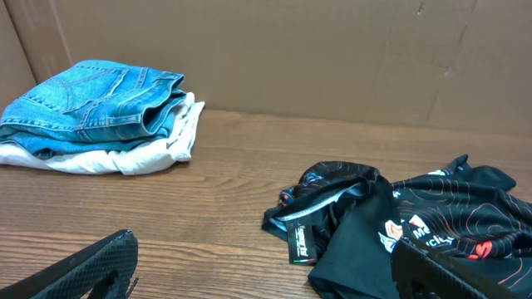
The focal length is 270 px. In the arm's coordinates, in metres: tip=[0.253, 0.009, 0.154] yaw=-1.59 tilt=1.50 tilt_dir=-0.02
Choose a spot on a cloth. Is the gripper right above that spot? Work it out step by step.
Cloth: pixel (152, 157)
Spot straight below the gripper: below the picture
Error right in the picture ≈ -0.148 m
Error up in the picture ≈ 0.254 m
Picture right, in the arm's axes = (cos(yaw), sin(yaw)) = (cos(-1.59), sin(-1.59)) = (-0.019, -1.000)
Picture up, in the arm's axes = (-sin(yaw), cos(yaw)) = (1.000, -0.019)
Move = error right · picture right + error up · picture up = -0.148 · (-0.019, -1.000) + 0.254 · (1.000, -0.019) = (0.257, 0.143) m
New position = tip + move = (0.253, 0.009) + (0.257, 0.143) = (0.510, 0.152) m
Distance to move = √(0.257² + 0.143²) = 0.294 m
Lined up (within 0.02 m)? 0.294 ≥ 0.02, so no
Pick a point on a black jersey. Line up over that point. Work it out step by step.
Black jersey: pixel (450, 207)
Spot straight below the gripper: below the picture
Error right in the picture ≈ 0.253 m
Error up in the picture ≈ 0.201 m
Picture right, in the arm's axes = (cos(yaw), sin(yaw)) = (cos(-1.59), sin(-1.59)) = (-0.019, -1.000)
Picture up, in the arm's axes = (-sin(yaw), cos(yaw)) = (1.000, -0.019)
Move = error right · picture right + error up · picture up = 0.253 · (-0.019, -1.000) + 0.201 · (1.000, -0.019) = (0.196, -0.257) m
New position = tip + move = (0.253, 0.009) + (0.196, -0.257) = (0.449, -0.248) m
Distance to move = √(0.196² + (-0.257)²) = 0.323 m
Already lined up (within 0.02 m)? 0.323 ≥ 0.02, so no
